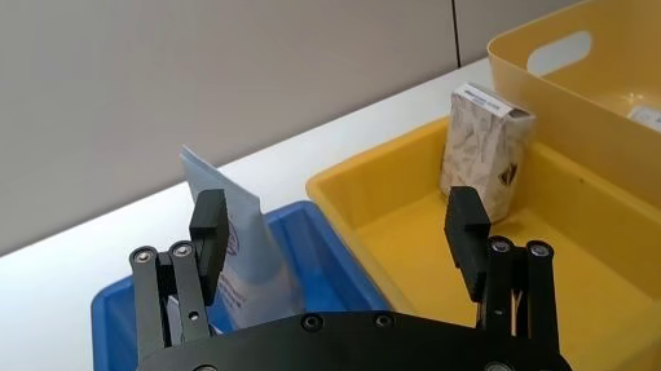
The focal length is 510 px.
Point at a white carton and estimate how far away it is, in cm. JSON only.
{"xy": [489, 132], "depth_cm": 39.7}
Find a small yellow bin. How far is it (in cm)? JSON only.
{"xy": [638, 274], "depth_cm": 35.5}
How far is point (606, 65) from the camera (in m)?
0.522
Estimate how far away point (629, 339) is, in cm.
25.8
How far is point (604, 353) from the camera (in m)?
0.253
